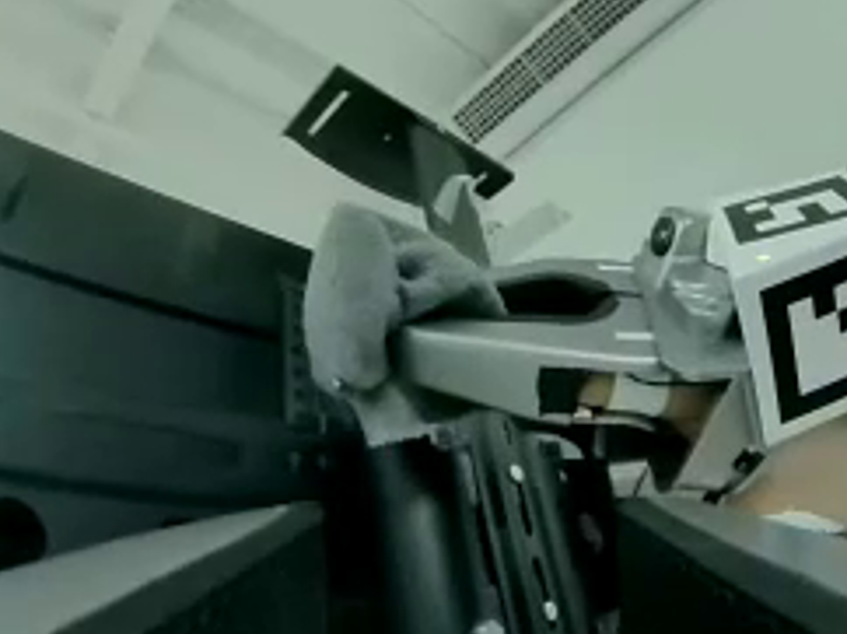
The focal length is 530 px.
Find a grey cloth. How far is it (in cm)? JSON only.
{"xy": [379, 278], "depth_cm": 19.3}
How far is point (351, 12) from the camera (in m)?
1.53
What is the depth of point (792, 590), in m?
0.05
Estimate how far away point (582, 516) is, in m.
0.38
